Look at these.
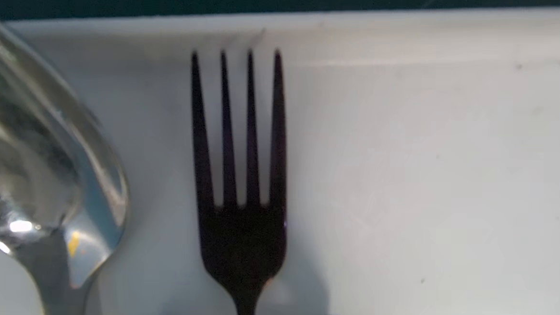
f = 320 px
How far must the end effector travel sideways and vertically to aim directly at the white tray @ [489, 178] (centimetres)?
6.7 cm to the right, 3.5 cm up.

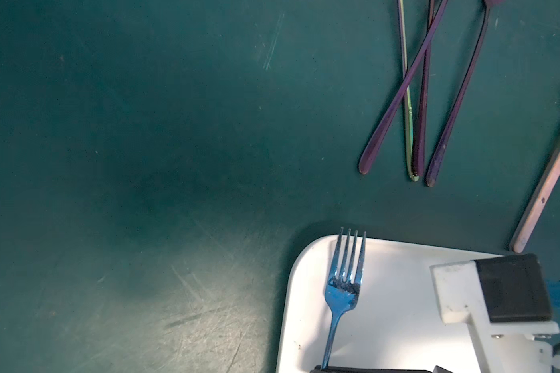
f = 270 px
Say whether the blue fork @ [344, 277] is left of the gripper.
No.

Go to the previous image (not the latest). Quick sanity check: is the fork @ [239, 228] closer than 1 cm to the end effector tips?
No.

